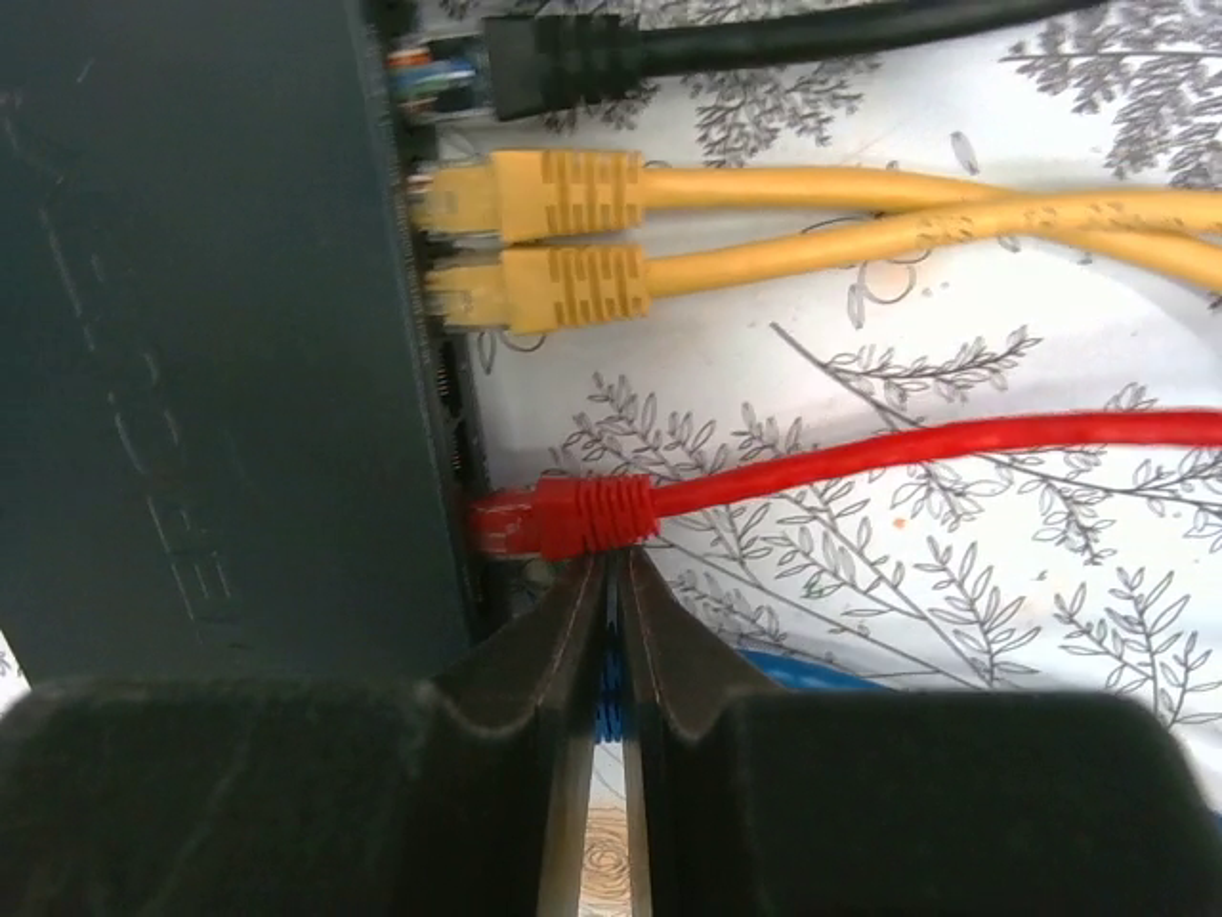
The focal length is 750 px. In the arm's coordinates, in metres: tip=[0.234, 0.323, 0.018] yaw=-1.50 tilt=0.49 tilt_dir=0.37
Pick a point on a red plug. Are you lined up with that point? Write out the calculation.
Red plug: pixel (573, 516)
Spot straight below the gripper: (604, 563)
Error right in the picture ≈ -0.003 m
Error up in the picture ≈ 0.016 m
Picture right, in the arm's axes = (cos(yaw), sin(yaw)) = (cos(-1.50), sin(-1.50)) = (0.071, -0.997)
Picture up, in the arm's axes = (-sin(yaw), cos(yaw)) = (0.997, 0.071)
Move = error right * picture right + error up * picture up = -0.003 * (0.071, -0.997) + 0.016 * (0.997, 0.071) = (0.016, 0.004) m
New position = tip + move = (0.234, 0.323) + (0.016, 0.004) = (0.250, 0.327) m
Length of the move = sqrt(0.016^2 + 0.004^2) = 0.016 m
Lined up (within 0.02 m)? 0.016 < 0.02, so yes
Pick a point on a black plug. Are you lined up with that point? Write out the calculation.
Black plug: pixel (573, 58)
Spot straight below the gripper: (604, 563)
Error right in the picture ≈ -0.001 m
Error up in the picture ≈ 0.087 m
Picture right, in the arm's axes = (cos(yaw), sin(yaw)) = (cos(-1.50), sin(-1.50)) = (0.071, -0.997)
Picture up, in the arm's axes = (-sin(yaw), cos(yaw)) = (0.997, 0.071)
Move = error right * picture right + error up * picture up = -0.001 * (0.071, -0.997) + 0.087 * (0.997, 0.071) = (0.087, 0.007) m
New position = tip + move = (0.234, 0.323) + (0.087, 0.007) = (0.321, 0.330) m
Length of the move = sqrt(0.087^2 + 0.007^2) = 0.087 m
Lined up (within 0.02 m)? 0.087 >= 0.02, so no
